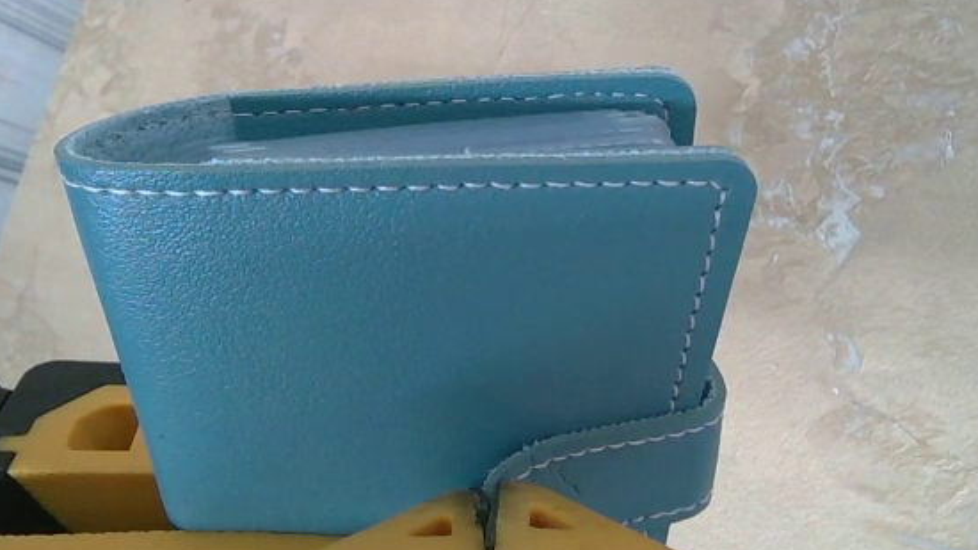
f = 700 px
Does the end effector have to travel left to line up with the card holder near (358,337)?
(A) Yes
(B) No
(A)
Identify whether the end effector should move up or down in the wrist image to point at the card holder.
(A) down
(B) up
(B)
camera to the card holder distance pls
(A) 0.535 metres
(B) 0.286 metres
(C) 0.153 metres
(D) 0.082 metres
(D)
